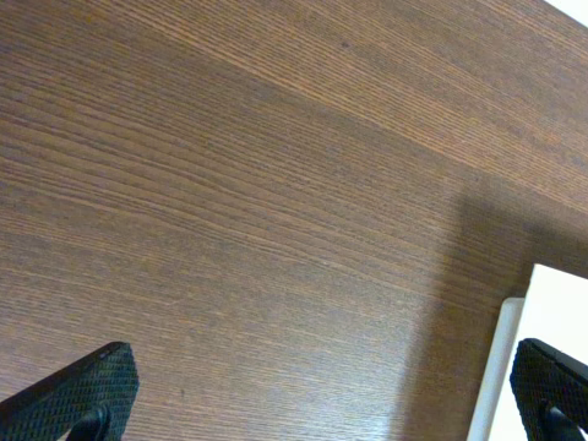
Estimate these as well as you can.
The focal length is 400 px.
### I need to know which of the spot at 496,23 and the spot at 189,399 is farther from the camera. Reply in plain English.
the spot at 496,23

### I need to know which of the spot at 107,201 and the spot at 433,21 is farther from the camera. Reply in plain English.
the spot at 433,21

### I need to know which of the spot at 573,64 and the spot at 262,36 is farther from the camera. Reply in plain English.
the spot at 573,64

